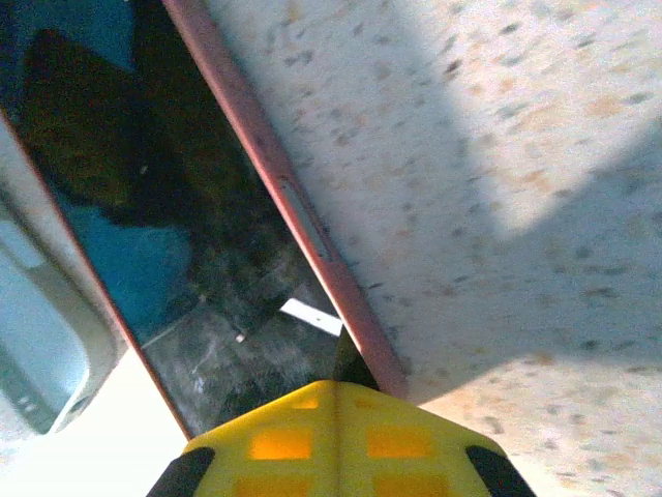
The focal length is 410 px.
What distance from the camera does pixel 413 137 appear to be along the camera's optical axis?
0.080 metres

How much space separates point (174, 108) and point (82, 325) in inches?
3.40

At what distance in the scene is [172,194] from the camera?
10.3 cm

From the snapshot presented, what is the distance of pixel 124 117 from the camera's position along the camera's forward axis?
10.2 centimetres

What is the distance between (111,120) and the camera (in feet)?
0.340

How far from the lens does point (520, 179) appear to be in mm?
74

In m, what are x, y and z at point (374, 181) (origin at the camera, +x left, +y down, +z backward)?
(-0.009, -0.015, -0.086)

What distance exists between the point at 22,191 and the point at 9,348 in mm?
78

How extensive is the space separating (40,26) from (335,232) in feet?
0.316

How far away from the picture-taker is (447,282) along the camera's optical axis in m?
0.085

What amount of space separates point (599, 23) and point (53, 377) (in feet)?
0.684

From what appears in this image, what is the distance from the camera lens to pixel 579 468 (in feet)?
0.270

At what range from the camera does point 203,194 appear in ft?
0.326

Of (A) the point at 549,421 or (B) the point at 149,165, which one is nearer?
(A) the point at 549,421

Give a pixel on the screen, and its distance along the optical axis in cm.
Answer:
(186, 238), 10.5 cm

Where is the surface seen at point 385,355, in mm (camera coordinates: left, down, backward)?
(-12, 23, -91)

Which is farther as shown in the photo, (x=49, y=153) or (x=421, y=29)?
(x=49, y=153)
